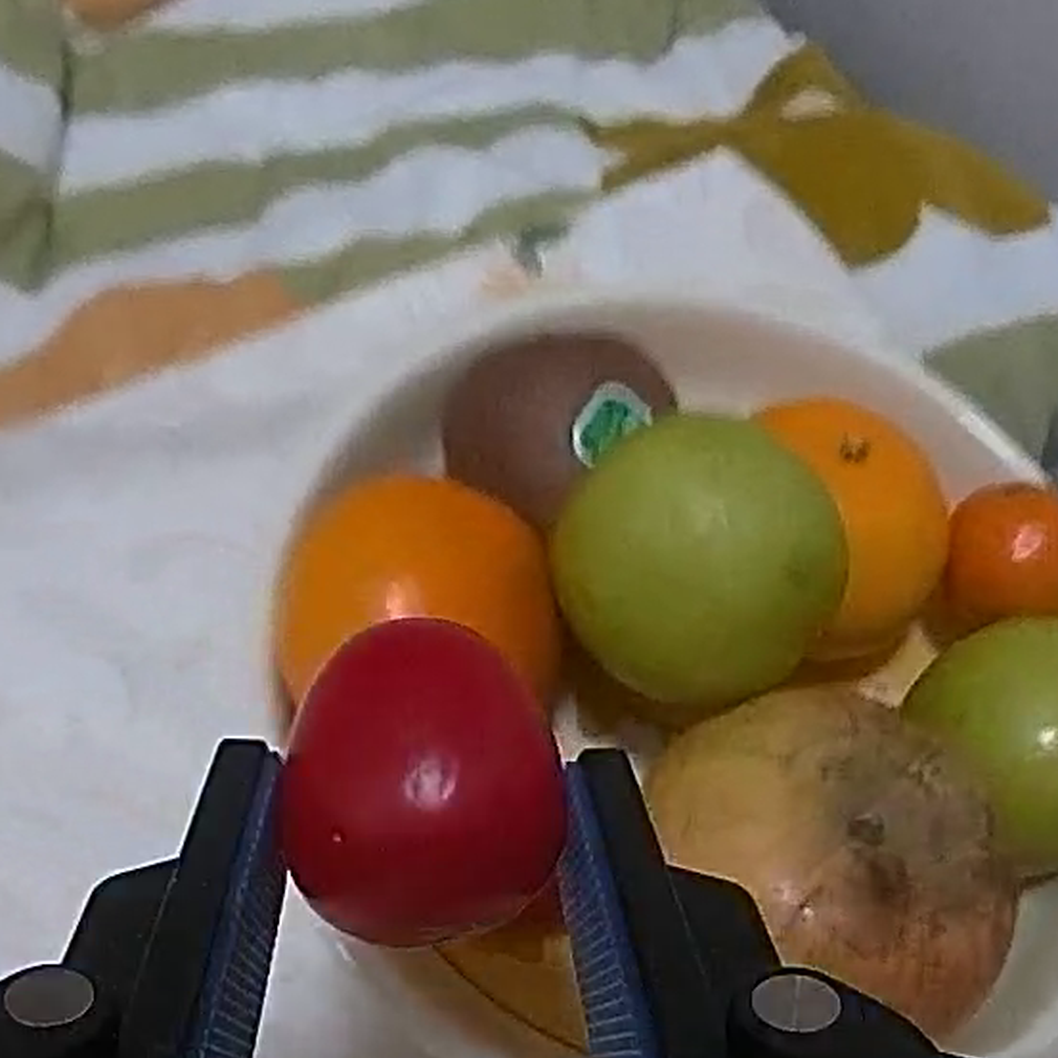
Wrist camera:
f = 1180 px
Looking at this image, is the orange located at [406, 546] placed to the right or the left of the bowl located at [724, 356]? left
From the camera's view, does the bowl located at [724, 356] sit to the right or to the left of the red fruit located at [427, 823]? right
At a 1 centimetre opening, is the red fruit located at [427, 823] narrow enough for the gripper fingers? Return a boolean. false
Which way, up or down in the image, would the orange located at [406, 546] have to slide to end up at the bowl located at [724, 356]? up
How does the red fruit located at [427, 823] compare with the bowl located at [724, 356] in distance from the camera? Answer farther or closer. closer
Using the orange located at [406, 546] as the baseline, is the red fruit located at [427, 823] farther from the camera or closer to it? closer
Up or down in the image: which way must the red fruit located at [427, 823] move to reach the orange located at [406, 546]? up
